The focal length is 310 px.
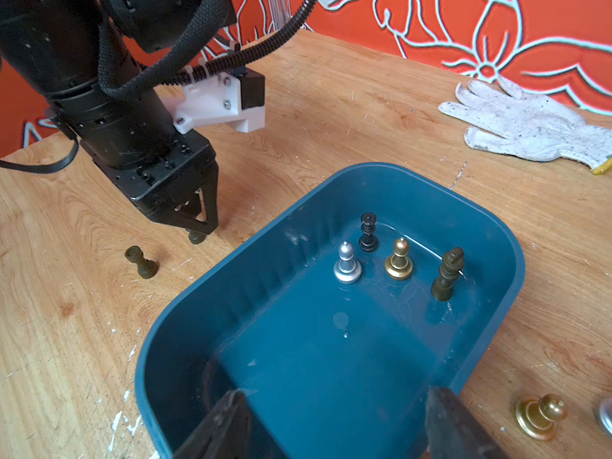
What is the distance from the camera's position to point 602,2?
34.7cm

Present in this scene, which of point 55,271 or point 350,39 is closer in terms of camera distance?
point 55,271

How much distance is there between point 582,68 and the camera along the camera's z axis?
0.392 metres

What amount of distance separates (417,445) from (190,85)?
256 mm

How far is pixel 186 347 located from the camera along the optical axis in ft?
0.748

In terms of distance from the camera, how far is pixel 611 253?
25.3 cm

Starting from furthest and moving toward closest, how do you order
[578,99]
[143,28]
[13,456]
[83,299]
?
[578,99]
[83,299]
[13,456]
[143,28]

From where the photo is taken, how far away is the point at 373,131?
1.397 feet

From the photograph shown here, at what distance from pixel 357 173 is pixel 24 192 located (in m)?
0.447

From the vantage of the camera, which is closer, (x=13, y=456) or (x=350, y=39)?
(x=13, y=456)

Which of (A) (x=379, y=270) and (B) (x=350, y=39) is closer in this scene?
(A) (x=379, y=270)

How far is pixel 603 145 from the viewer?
0.319 m

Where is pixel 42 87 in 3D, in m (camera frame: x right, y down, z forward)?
(-0.151, -0.076, 0.194)

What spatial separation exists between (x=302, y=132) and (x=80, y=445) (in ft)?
1.247

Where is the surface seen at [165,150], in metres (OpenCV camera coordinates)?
(-0.105, -0.056, 0.245)

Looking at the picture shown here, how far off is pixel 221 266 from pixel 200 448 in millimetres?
164

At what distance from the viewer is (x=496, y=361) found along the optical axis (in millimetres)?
217

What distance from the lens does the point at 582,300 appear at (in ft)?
0.763

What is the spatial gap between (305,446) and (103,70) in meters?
0.250

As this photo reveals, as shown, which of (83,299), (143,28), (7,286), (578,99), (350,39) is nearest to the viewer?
(143,28)

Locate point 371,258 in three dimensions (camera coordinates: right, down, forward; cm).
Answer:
(6.4, 2.5, 29.0)

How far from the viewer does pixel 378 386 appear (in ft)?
0.721

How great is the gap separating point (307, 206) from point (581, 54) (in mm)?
446
